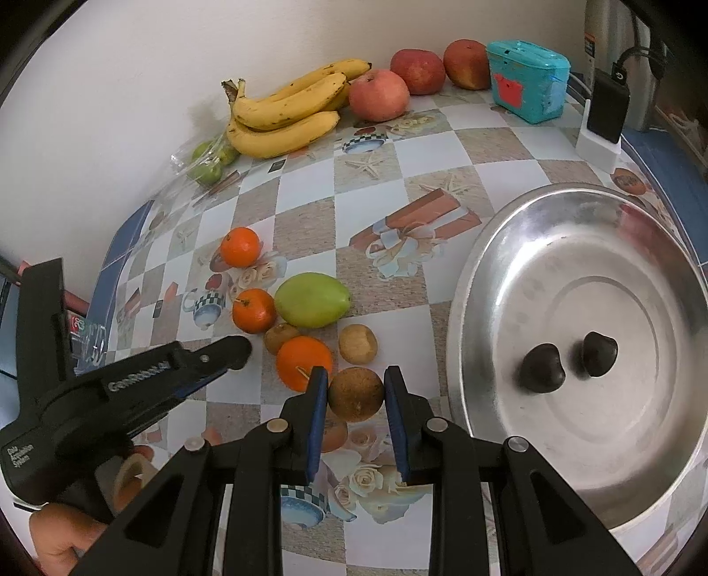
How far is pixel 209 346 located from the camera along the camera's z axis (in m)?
0.16

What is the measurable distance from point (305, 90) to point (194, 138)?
0.948 ft

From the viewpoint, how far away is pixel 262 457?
0.207ft

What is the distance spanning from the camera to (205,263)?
0.937 feet

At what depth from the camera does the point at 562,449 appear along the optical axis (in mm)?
111

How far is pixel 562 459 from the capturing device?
10.9cm

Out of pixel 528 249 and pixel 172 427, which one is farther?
pixel 172 427

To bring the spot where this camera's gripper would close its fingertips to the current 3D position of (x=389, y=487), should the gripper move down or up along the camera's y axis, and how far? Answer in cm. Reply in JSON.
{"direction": "down", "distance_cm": 7.7}

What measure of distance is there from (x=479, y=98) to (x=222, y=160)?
378 millimetres

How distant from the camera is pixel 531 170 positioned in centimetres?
18.4

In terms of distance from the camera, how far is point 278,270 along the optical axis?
0.24 meters

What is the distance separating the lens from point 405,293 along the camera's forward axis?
0.19m

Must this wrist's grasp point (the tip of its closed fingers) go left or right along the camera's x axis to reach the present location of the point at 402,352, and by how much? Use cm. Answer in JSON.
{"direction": "right", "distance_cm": 3.2}

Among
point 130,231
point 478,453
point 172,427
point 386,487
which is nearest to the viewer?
point 478,453

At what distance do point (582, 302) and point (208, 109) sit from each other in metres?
0.58

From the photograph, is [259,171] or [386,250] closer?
[386,250]

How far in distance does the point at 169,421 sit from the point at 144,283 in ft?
0.77

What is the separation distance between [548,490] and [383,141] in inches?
12.16

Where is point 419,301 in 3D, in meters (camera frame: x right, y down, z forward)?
(0.046, -0.002, 0.182)

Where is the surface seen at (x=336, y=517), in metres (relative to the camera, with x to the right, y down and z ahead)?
(-0.011, 0.143, 0.142)

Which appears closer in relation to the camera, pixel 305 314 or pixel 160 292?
pixel 305 314

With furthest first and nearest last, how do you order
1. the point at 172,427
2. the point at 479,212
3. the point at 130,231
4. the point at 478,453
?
1. the point at 130,231
2. the point at 172,427
3. the point at 479,212
4. the point at 478,453

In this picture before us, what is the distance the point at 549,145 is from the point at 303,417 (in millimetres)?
313

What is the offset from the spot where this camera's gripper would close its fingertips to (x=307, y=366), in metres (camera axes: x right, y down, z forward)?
(-0.028, 0.001, 0.032)

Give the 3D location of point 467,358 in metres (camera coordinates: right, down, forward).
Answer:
(0.061, 0.028, 0.133)

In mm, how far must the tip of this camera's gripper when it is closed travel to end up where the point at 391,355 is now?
52

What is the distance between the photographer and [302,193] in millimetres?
263
